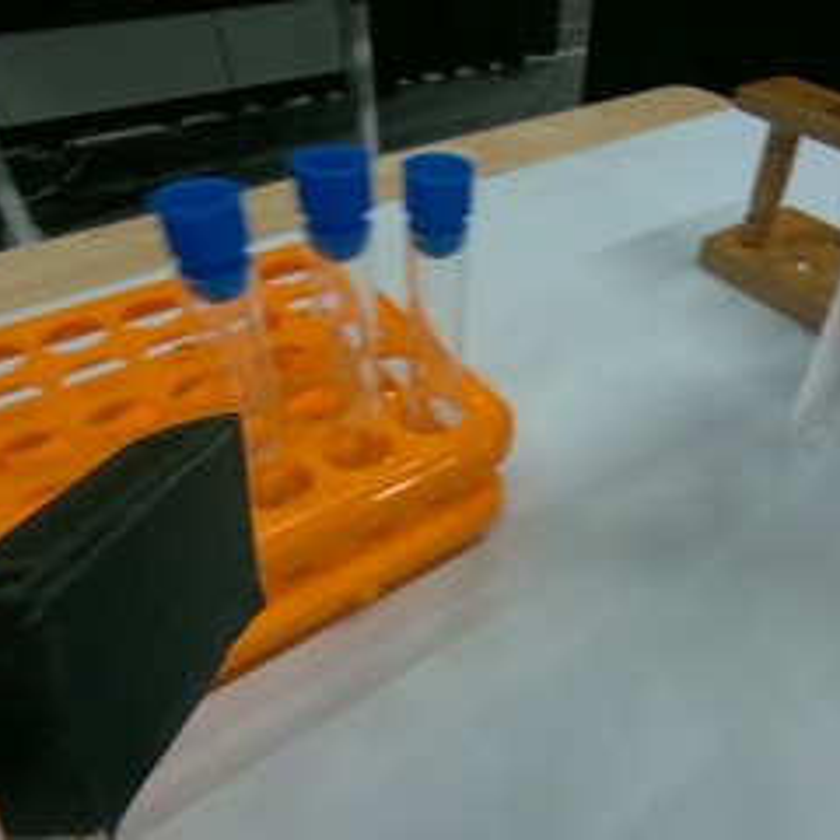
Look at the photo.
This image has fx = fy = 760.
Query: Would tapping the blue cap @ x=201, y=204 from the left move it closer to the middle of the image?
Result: yes
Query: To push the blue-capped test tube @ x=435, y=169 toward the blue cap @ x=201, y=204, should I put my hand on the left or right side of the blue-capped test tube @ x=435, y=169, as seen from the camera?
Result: right
